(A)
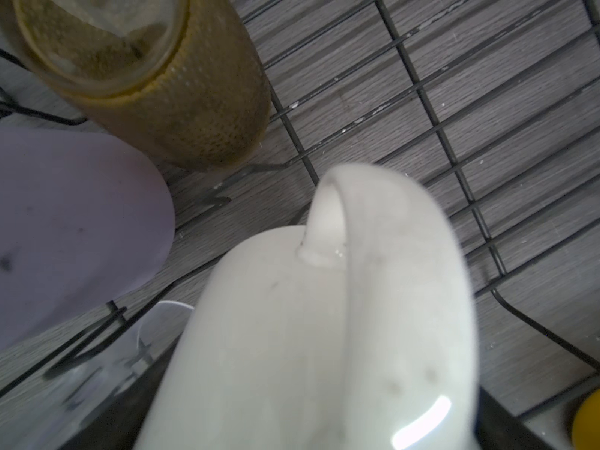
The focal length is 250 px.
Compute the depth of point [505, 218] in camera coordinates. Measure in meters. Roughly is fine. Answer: 0.18 m
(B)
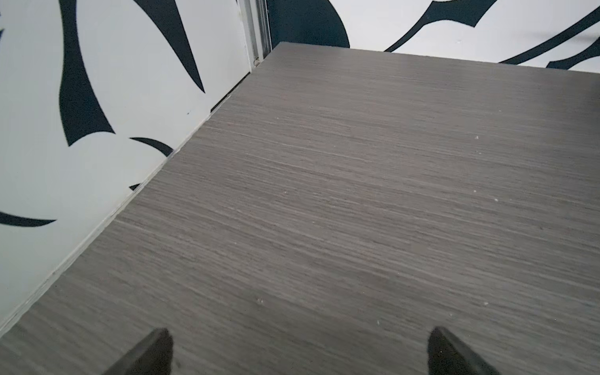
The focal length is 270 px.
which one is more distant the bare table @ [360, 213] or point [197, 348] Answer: The bare table @ [360, 213]
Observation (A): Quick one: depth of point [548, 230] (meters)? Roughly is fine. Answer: 0.18 m
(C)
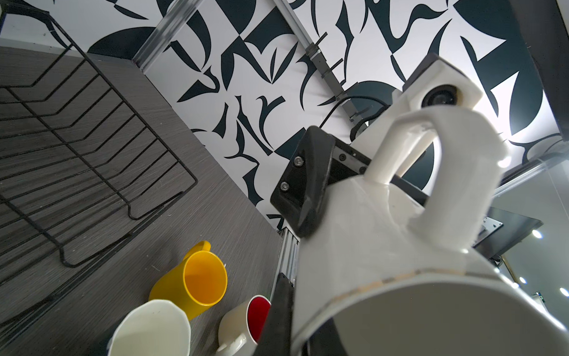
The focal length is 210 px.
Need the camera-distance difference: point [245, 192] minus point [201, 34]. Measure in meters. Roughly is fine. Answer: 0.17 m
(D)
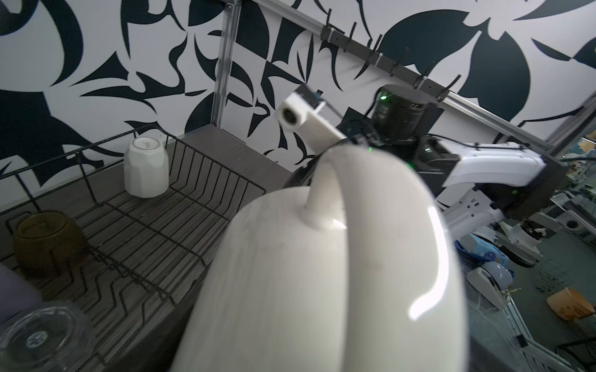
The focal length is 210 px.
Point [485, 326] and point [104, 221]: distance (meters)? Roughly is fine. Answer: 1.02 m
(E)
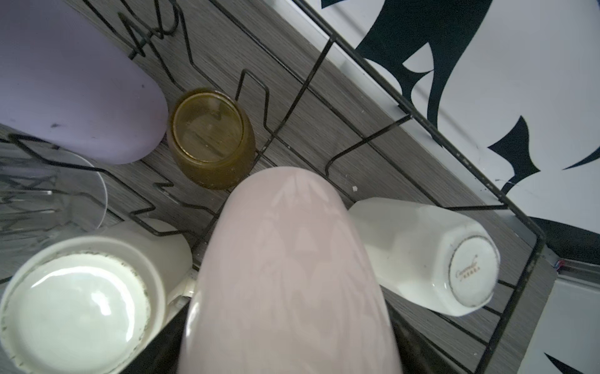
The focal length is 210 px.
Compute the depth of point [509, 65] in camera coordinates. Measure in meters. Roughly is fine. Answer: 0.21 m
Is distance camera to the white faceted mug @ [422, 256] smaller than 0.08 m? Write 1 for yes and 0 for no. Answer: 0
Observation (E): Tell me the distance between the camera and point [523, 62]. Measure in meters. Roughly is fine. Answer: 0.20 m
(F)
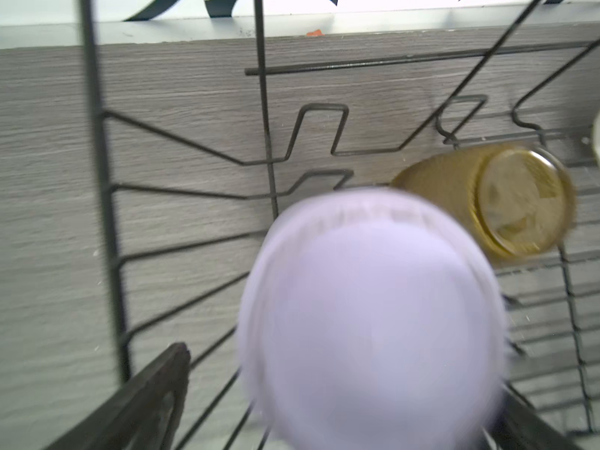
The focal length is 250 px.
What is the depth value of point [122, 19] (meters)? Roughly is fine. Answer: 0.22 m
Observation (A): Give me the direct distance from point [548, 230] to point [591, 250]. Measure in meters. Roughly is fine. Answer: 0.04 m
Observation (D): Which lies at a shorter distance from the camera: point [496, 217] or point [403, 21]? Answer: Point [496, 217]
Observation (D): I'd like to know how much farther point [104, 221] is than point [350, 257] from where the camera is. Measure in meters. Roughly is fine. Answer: 0.37 m
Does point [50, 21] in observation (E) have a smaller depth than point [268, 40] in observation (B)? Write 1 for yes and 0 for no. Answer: 1
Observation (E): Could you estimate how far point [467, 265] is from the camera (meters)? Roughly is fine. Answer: 0.14 m
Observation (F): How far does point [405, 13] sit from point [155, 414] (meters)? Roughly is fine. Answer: 0.32 m
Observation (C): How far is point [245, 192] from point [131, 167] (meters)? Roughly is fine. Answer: 0.41 m
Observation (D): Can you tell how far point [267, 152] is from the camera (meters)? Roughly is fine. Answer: 0.89 m
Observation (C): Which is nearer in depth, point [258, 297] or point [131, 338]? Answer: Point [131, 338]
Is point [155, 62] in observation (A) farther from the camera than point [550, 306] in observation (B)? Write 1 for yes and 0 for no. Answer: 0
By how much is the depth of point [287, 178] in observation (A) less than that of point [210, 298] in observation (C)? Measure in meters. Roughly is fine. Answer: 0.19 m
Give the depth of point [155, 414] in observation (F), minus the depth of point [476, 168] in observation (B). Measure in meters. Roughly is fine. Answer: -0.14 m
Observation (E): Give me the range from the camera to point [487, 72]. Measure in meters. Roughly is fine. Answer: 0.22 m
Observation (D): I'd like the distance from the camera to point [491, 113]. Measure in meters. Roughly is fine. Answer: 0.58 m
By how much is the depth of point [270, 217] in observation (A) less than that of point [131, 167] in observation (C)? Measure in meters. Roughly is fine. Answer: 0.29 m
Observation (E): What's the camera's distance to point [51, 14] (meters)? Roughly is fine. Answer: 0.09 m
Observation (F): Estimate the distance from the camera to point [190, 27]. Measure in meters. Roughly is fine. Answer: 0.22 m
